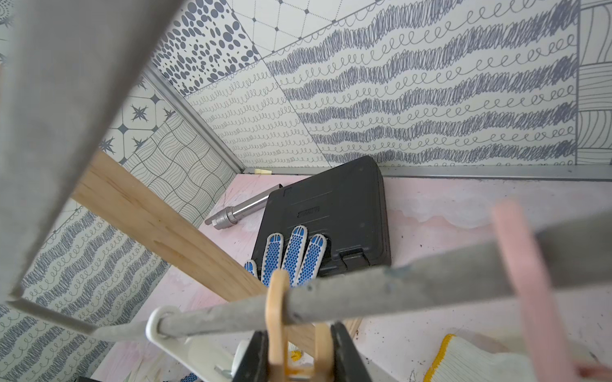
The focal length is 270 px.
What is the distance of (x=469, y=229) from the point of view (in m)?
0.37

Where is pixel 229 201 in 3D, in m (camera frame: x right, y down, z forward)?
(-0.227, 0.028, 0.797)

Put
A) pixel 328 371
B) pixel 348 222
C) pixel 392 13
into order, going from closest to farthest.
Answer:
pixel 328 371, pixel 392 13, pixel 348 222

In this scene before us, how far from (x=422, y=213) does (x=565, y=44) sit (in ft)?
0.78

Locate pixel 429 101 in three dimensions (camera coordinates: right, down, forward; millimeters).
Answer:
(178, -121, 398)

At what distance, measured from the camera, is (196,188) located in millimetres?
831

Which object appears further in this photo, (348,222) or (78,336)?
(78,336)

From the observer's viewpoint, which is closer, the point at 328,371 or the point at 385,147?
the point at 328,371

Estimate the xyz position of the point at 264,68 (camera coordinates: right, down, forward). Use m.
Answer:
(-0.080, -0.219, 0.514)

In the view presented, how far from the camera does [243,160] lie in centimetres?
87.6

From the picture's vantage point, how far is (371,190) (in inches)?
16.85

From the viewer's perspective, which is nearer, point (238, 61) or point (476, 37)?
point (476, 37)

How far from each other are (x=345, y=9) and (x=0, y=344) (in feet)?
2.91

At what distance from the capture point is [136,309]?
732 millimetres

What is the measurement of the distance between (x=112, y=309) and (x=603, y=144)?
983 millimetres

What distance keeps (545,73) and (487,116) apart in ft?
0.25

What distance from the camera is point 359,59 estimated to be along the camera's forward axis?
0.40 metres

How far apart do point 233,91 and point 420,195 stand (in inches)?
17.68

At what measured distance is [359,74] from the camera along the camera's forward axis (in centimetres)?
42.1

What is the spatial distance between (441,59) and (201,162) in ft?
2.31

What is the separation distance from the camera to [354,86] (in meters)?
0.44

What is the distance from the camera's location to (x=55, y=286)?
1.994 ft

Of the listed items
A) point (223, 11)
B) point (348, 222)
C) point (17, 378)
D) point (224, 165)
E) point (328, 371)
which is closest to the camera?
point (328, 371)
